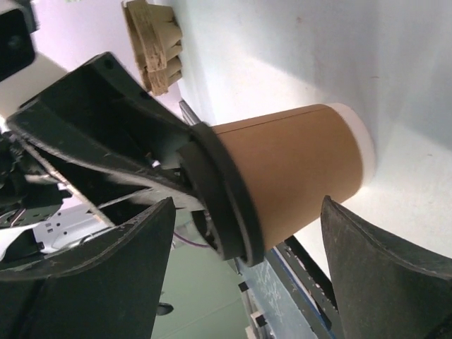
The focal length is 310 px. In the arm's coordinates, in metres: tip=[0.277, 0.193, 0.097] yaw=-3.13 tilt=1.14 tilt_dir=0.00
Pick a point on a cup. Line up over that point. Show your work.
Cup: at (287, 169)
Where the gripper would land: (272, 194)
Error right in the picture ~ -0.010 m, after correcting for the viewing angle (in raw pixels, the point is right of the landing spot)
Error up in the picture ~ 0.001 m
Picture right, in the arm's axes = (cos(yaw), sin(yaw)) = (cos(-3.13), sin(-3.13)) = (-1.000, -0.012)
Picture up, in the arm's axes = (-sin(yaw), cos(yaw)) = (0.012, -1.000)
Move = error right * picture right + error up * picture up = -0.010 * (-1.000, -0.012) + 0.001 * (0.012, -1.000) = (0.010, -0.001) m
New position = tip + move = (0.277, 0.193) + (0.010, -0.001) = (0.287, 0.192) m
Distance to move = sqrt(0.010**2 + (-0.001)**2) = 0.010 m
Lined up to begin with (within 0.02 m)? 0.010 < 0.02, so yes
